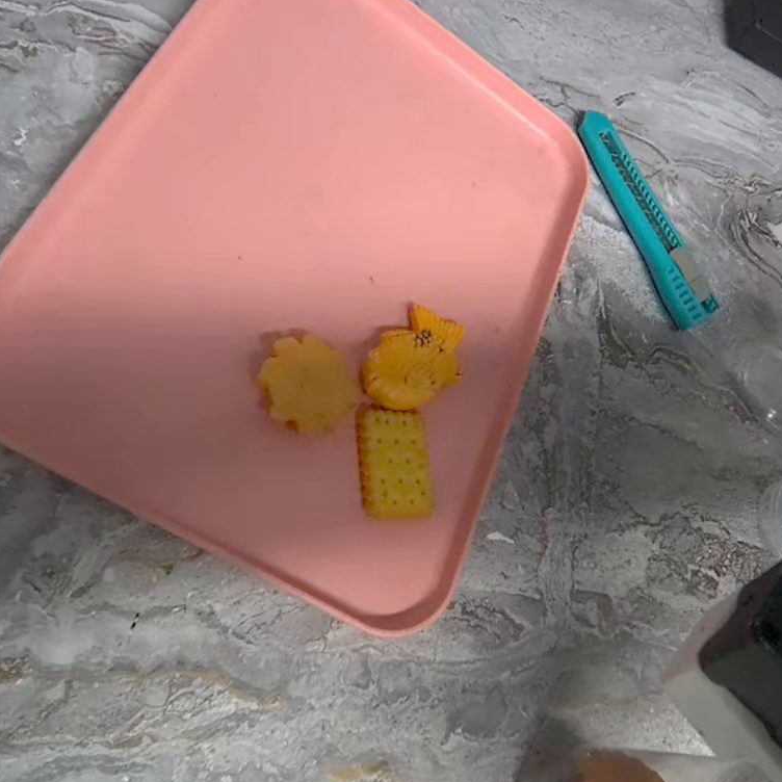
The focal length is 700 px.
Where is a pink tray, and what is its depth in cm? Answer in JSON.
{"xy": [240, 152], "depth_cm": 33.2}
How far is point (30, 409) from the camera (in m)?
0.264
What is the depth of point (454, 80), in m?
0.403
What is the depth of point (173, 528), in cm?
26.6
